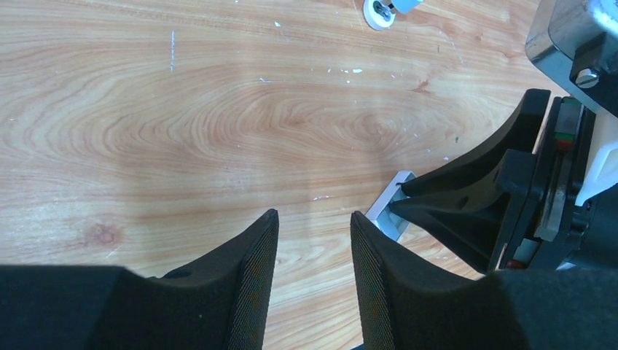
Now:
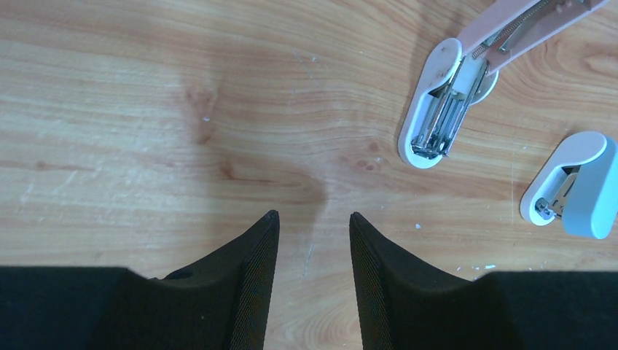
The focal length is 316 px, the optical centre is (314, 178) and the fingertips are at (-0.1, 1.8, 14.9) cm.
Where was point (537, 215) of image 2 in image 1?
[378, 16]
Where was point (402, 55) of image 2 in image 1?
out of view
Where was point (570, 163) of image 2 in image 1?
out of view
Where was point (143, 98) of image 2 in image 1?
out of view
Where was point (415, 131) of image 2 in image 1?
out of view
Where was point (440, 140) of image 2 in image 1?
out of view
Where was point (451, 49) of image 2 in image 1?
out of view
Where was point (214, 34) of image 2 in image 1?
out of view
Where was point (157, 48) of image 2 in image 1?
out of view
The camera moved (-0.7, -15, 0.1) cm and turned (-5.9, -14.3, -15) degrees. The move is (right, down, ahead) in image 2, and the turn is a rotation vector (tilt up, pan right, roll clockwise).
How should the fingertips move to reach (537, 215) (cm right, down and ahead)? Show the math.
Same point in image 1: (378, 16)
Lens distortion: small
Without the rotation = (378, 16) rotated by (5.9, 14.3, 15) degrees = (526, -10)
Shift in y = -10 - 215 = -225 px
Pixels from centre = -10 - 178 = -188 px
Depth = (focal length * move down - pixels from centre * move ahead) / shift = (316 * (-15) - (-188) * 0.1) / (-225) = (-4740 - (-18.8)) / (-225) = -4721.2 / (-225) = 21.0 cm
Right of the camera ~ 15.0 cm
Down from the camera ~ 2.5 cm
From the fingertips = (right, down, depth) - fingertips = (15.0, 2.5, 21.0) - (-0.1, 1.8, 14.9) = (15.1, 0.7, 6.1) cm
Would closing now pinch that exact spot? no
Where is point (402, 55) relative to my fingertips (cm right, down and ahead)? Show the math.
Same point in image 1: out of view, so can't triangulate
Depth by eye ~ 16.7 cm
Right of the camera = (x - centre x) * depth / focal length = (402 - 314) * 16.7 / 316 = 4.7 cm
Down from the camera = (y - centre y) * depth / focal length = (55 - 178) * 16.7 / 316 = -6.5 cm
From the fingertips = (right, down, depth) - fingertips = (4.7, -6.5, 16.7) - (-0.1, 1.8, 14.9) = (4.8, -8.3, 1.8) cm
Would closing now pinch that exact spot? no
